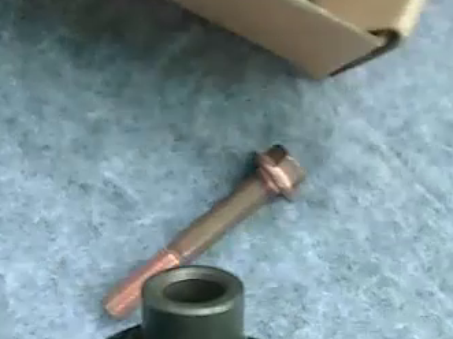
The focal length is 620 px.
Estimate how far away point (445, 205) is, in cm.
20.8
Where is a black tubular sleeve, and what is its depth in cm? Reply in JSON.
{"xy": [192, 316], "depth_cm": 10.5}
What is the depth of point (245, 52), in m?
0.203
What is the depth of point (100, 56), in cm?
19.9
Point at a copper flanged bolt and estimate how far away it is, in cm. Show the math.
Location: (210, 231)
Edges: (104, 298), (294, 159)
Size in the image = sqrt((294 - 104)**2 + (298 - 159)**2) = 235 px
Real size ~ 7.4 cm
Depth = focal length * real size / size in the image = 620 * 7.4 / 235 = 19.5 cm
